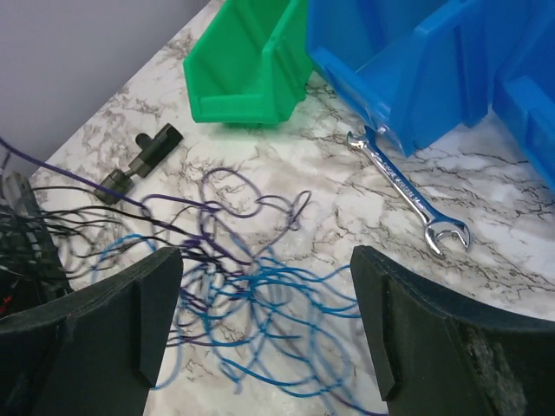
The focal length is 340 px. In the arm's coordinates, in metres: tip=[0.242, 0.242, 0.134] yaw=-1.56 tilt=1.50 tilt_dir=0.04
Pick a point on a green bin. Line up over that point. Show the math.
Green bin: pixel (251, 61)
Going straight down, the gripper lands at: (340, 329)
Offset right in the picture ~ -0.075 m
Offset up in the picture ~ 0.357 m
Picture right, in the arm's axes = (cos(yaw), sin(yaw)) = (cos(-1.56), sin(-1.56)) = (0.011, -1.000)
Picture up, in the arm's axes = (-sin(yaw), cos(yaw)) = (1.000, 0.011)
Move = offset right * picture right + offset up * picture up = -0.075 * (0.011, -1.000) + 0.357 * (1.000, 0.011) = (0.356, 0.079) m
New position = tip + move = (0.242, 0.242) + (0.356, 0.079) = (0.598, 0.321) m
Distance to move = sqrt(0.356**2 + 0.079**2) = 0.365 m
Lined up before moving (within 0.02 m)? 0.365 >= 0.02, so no
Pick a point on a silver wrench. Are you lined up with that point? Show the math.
Silver wrench: pixel (408, 195)
Going straight down, the gripper lands at: (340, 329)
Offset right in the picture ~ 0.066 m
Offset up in the picture ~ 0.091 m
Picture right, in the arm's axes = (cos(yaw), sin(yaw)) = (cos(-1.56), sin(-1.56)) = (0.011, -1.000)
Picture up, in the arm's axes = (-sin(yaw), cos(yaw)) = (1.000, 0.011)
Move = offset right * picture right + offset up * picture up = 0.066 * (0.011, -1.000) + 0.091 * (1.000, 0.011) = (0.092, -0.065) m
New position = tip + move = (0.242, 0.242) + (0.092, -0.065) = (0.334, 0.177) m
Distance to move = sqrt(0.092**2 + (-0.065)**2) = 0.113 m
Lined up (within 0.02 m)? 0.113 >= 0.02, so no
